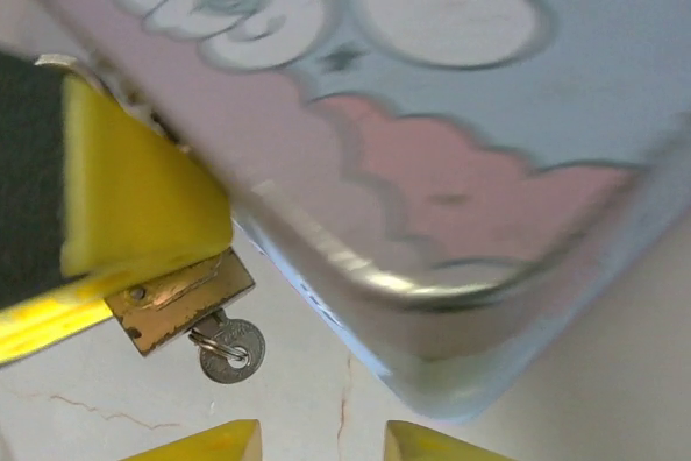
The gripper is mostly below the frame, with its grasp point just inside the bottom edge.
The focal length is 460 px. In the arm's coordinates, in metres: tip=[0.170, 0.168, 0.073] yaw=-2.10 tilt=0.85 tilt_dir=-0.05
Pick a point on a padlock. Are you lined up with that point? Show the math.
Padlock: pixel (180, 305)
Going straight down, the gripper lands at: (413, 429)
Offset right in the image ~ -0.026 m
Offset up in the image ~ 0.028 m
Image right, in the arm's axes = (cos(yaw), sin(yaw)) = (cos(-2.10), sin(-2.10)) = (-0.505, -0.863)
Image up, in the arm's axes = (-sin(yaw), cos(yaw)) = (0.863, -0.505)
Move = offset right * image right + offset up * image up = -0.026 * (-0.505, -0.863) + 0.028 * (0.863, -0.505) = (0.037, 0.008) m
Goal = tip + move = (0.170, 0.168) + (0.037, 0.008) = (0.207, 0.176) m
Distance to move = sqrt(0.037**2 + 0.008**2) = 0.038 m
Lined up (within 0.02 m)? 0.038 >= 0.02, so no
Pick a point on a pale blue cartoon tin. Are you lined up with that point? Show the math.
Pale blue cartoon tin: pixel (470, 175)
Going straight down, the gripper lands at: (413, 429)
Offset right in the image ~ 0.040 m
Offset up in the image ~ 0.031 m
Image right, in the arm's axes = (cos(yaw), sin(yaw)) = (cos(-2.10), sin(-2.10)) = (-0.505, -0.863)
Image up, in the arm's axes = (-sin(yaw), cos(yaw)) = (0.863, -0.505)
Move = offset right * image right + offset up * image up = 0.040 * (-0.505, -0.863) + 0.031 * (0.863, -0.505) = (0.007, -0.050) m
Goal = tip + move = (0.170, 0.168) + (0.007, -0.050) = (0.177, 0.118) m
Distance to move = sqrt(0.007**2 + (-0.050)**2) = 0.050 m
Lined up (within 0.02 m)? 0.050 >= 0.02, so no
